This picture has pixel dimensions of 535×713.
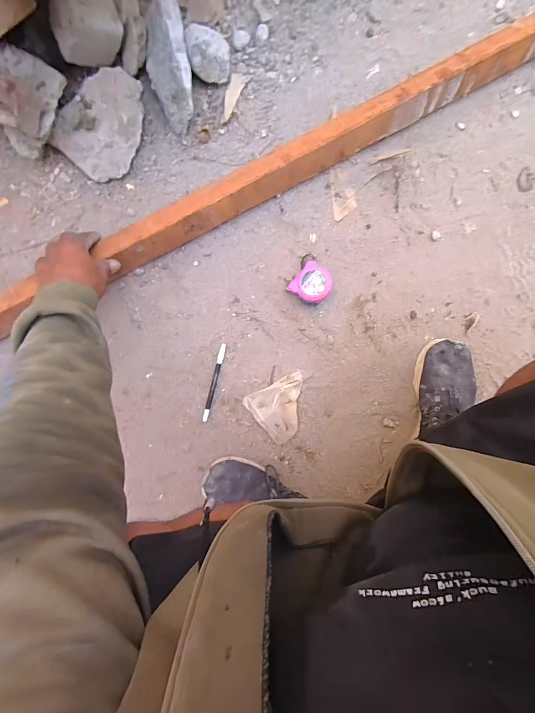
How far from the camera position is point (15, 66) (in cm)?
51.1

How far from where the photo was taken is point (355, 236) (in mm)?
613

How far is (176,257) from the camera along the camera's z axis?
1.940 feet

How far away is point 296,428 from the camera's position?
2.053ft

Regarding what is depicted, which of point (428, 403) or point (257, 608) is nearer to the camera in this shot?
point (257, 608)

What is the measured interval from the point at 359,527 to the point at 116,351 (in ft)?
1.567

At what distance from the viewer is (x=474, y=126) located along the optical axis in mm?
615

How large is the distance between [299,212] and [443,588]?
574 millimetres

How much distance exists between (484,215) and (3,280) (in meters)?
0.883

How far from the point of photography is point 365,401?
2.121ft

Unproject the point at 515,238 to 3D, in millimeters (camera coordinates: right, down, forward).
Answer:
(479, -227, 639)

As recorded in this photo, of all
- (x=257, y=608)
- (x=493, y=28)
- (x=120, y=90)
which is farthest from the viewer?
(x=493, y=28)

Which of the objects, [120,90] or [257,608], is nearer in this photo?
[257,608]

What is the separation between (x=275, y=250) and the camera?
0.605 m

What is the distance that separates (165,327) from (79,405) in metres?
0.301

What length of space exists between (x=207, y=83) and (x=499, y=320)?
68.5 centimetres

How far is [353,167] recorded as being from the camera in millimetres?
604

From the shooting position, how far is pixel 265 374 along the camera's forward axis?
24.04 inches

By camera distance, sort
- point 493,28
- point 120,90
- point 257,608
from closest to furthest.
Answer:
point 257,608 < point 120,90 < point 493,28

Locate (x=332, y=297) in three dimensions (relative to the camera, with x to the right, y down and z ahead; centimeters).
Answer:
(12.2, -11.1, 61.9)

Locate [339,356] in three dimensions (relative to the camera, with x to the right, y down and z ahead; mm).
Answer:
(137, -1, 626)

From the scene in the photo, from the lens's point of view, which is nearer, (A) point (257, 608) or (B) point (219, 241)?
(A) point (257, 608)

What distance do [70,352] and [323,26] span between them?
2.292ft
